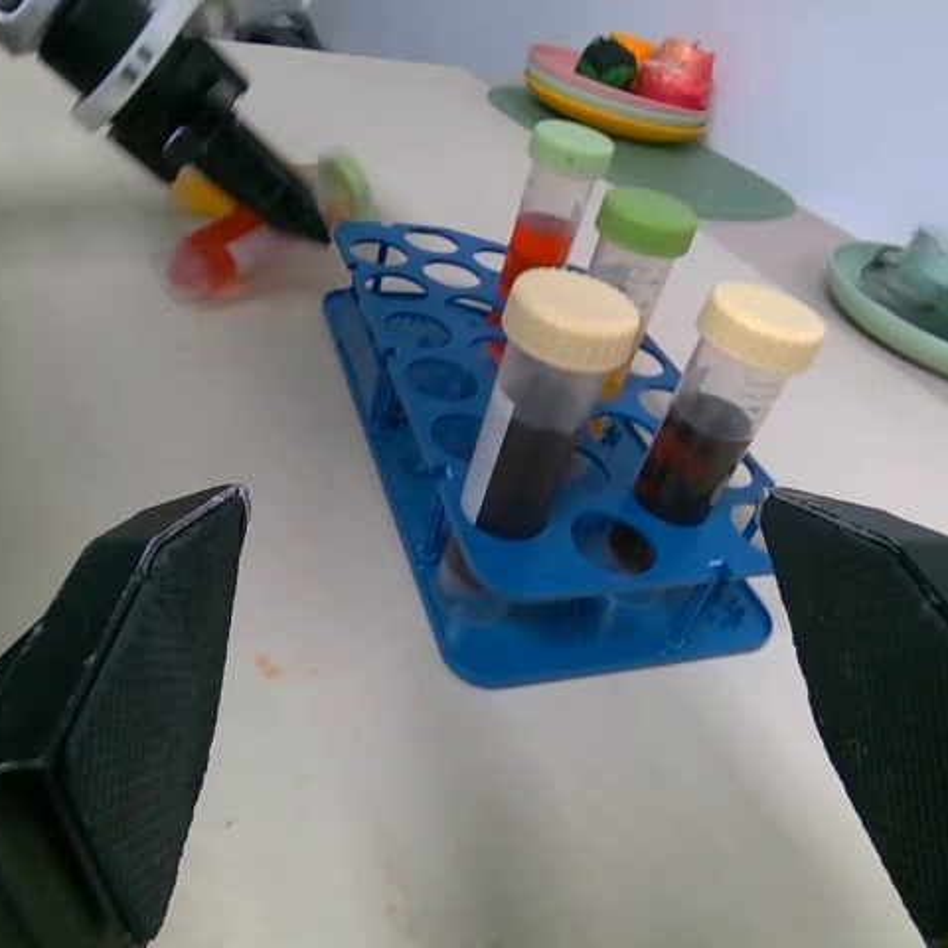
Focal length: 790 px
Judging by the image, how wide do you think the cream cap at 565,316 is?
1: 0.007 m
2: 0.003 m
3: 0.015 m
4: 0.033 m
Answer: 4
